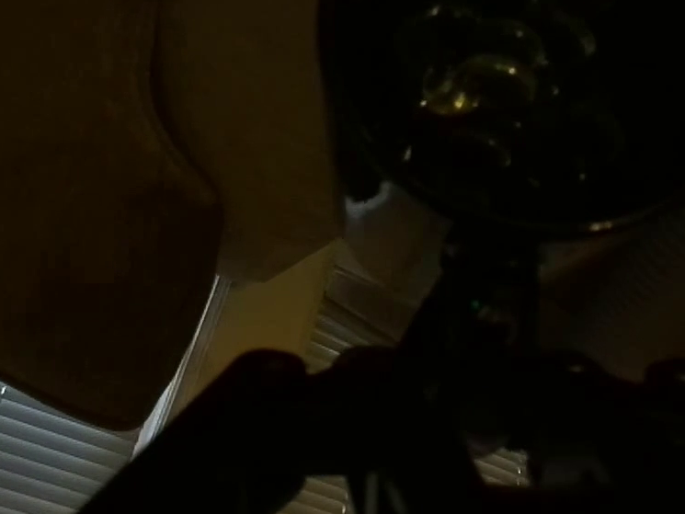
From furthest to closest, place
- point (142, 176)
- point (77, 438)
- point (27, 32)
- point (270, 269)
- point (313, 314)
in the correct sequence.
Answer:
point (313, 314)
point (77, 438)
point (270, 269)
point (142, 176)
point (27, 32)

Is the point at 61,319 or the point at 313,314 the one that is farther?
the point at 313,314

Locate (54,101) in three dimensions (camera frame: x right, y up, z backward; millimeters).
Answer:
(-204, 110, -473)

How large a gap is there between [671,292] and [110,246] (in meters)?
0.548

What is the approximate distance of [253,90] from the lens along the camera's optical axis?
1.495 feet

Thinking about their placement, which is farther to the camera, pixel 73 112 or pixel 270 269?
pixel 270 269

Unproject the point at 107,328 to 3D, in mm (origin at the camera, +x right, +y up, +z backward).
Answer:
(-195, -59, -551)

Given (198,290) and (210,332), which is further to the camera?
(210,332)

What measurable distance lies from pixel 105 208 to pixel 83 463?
508 mm

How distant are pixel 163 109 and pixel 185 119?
25mm

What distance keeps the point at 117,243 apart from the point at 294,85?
205 mm

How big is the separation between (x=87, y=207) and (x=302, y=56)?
0.710ft

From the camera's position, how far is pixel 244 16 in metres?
0.411

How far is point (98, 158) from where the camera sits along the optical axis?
0.502 metres

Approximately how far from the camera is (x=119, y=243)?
0.532 metres

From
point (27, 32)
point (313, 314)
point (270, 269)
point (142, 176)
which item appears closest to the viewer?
point (27, 32)

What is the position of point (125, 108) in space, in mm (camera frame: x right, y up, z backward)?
(-163, 111, -503)

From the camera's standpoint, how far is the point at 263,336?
103.2 cm

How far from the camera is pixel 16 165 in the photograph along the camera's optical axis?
1.559 ft

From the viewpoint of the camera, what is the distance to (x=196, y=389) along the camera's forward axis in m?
0.958

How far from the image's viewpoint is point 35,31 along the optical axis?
0.452 meters

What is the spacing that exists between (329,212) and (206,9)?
0.203 metres

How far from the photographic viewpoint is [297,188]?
54.2 centimetres
